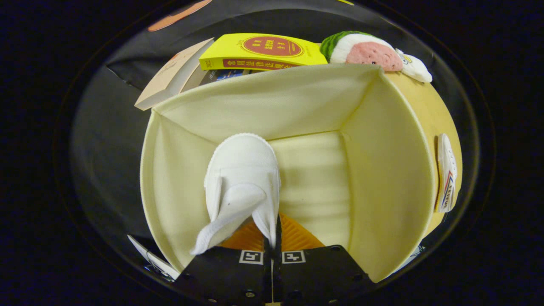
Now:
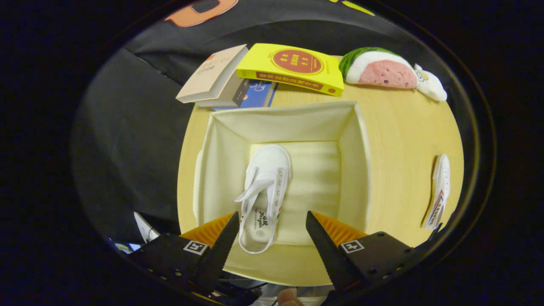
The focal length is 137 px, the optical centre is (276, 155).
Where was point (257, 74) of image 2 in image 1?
[225, 61]
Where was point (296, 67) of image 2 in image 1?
[272, 50]
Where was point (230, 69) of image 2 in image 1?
[194, 62]
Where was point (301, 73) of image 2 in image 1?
[278, 56]
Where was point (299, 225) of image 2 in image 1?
hidden
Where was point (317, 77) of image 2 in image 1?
[298, 59]
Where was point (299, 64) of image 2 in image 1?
[275, 48]
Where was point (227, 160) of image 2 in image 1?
[190, 177]
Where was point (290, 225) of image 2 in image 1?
hidden
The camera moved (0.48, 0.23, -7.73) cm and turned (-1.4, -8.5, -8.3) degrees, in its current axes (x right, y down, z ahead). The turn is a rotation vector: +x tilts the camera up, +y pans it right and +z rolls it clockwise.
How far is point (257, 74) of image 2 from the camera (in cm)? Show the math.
Same point in image 1: (225, 61)
Lens distortion: too large to triangulate
Estimated depth ≈ 26.7 cm
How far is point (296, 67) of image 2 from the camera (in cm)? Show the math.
Same point in image 1: (272, 50)
Lens distortion: too large to triangulate
Estimated depth ≈ 26.1 cm
